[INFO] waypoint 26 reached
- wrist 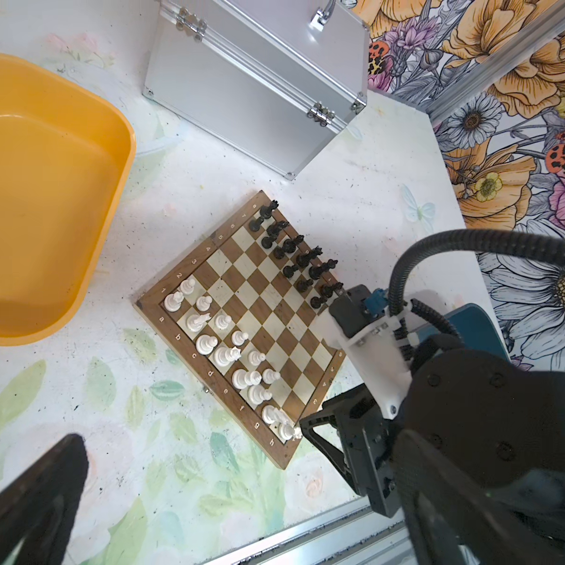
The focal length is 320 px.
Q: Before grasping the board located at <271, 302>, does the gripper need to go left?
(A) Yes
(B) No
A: (B)
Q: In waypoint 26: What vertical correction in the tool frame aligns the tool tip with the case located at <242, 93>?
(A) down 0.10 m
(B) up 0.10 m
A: (B)
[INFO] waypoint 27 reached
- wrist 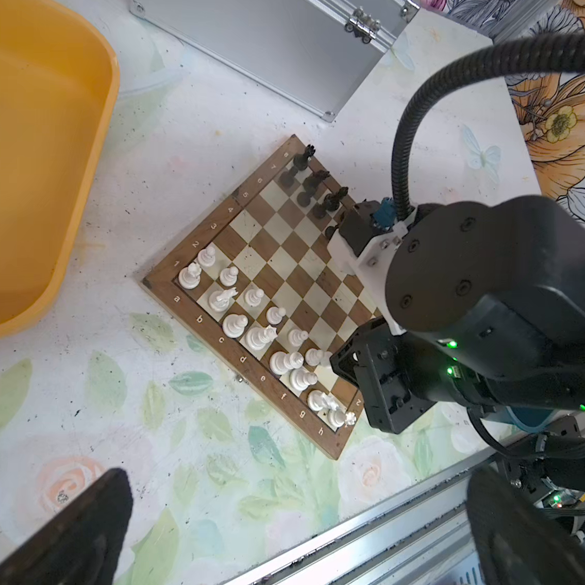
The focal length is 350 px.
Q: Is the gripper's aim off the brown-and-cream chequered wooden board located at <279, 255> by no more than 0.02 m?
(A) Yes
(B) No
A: (B)
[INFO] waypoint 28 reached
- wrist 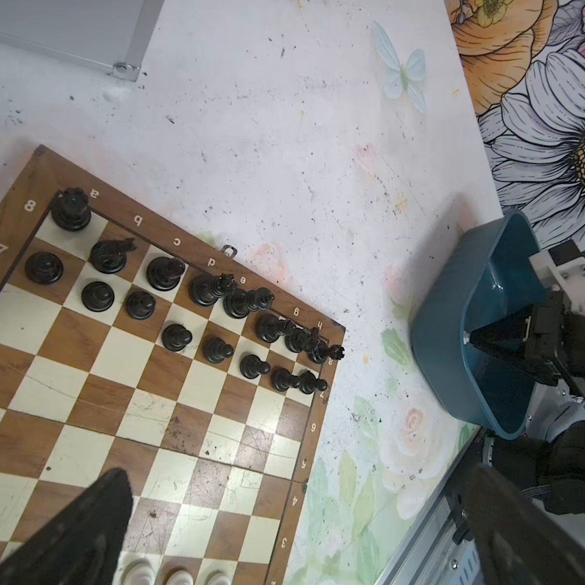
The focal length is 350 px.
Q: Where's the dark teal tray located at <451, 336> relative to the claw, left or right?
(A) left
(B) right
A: (B)
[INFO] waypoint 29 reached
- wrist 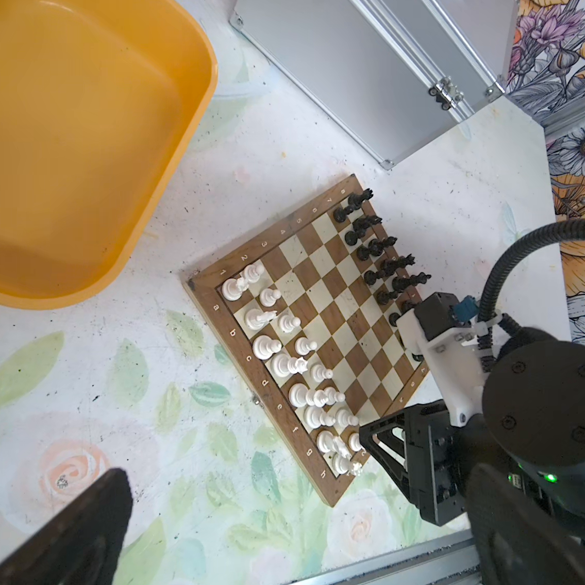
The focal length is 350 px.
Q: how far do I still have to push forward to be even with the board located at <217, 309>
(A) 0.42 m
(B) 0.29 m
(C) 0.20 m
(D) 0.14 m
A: (C)
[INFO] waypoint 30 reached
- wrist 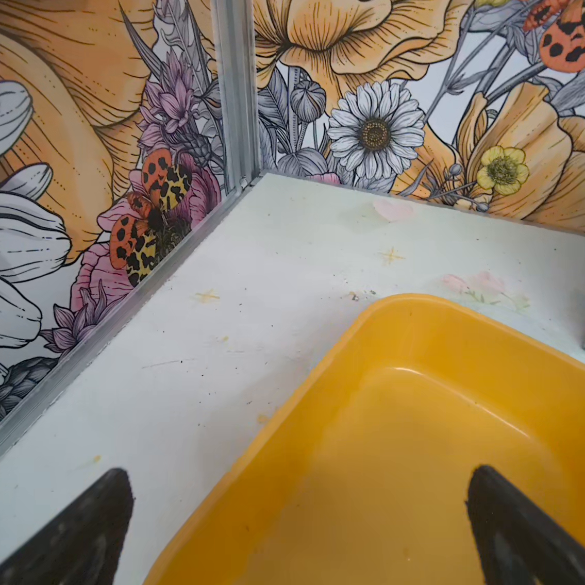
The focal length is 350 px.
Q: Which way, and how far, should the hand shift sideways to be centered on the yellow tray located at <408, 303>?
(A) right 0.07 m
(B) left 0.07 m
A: (A)
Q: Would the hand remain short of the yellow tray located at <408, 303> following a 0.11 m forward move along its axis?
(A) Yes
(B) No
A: (A)
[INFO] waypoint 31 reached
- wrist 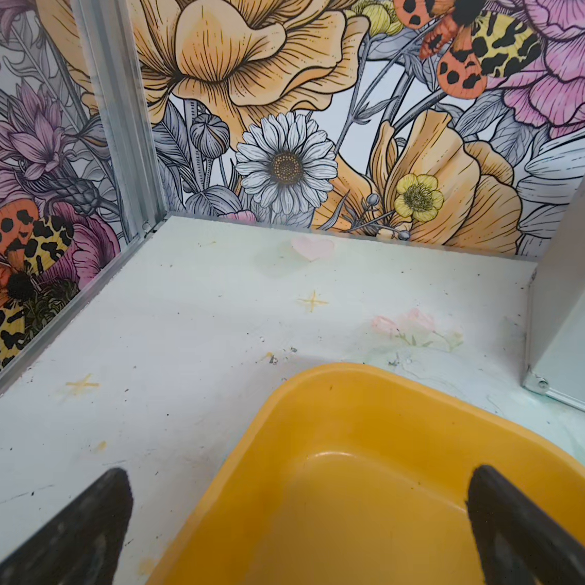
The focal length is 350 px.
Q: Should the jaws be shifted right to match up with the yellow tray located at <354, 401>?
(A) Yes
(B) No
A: (A)
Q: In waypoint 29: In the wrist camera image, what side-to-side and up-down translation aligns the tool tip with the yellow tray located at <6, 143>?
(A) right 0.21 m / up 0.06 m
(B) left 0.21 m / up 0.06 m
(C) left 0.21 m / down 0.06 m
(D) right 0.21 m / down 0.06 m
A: (B)
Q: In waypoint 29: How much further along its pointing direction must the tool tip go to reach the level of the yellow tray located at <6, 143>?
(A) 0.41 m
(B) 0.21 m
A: (B)
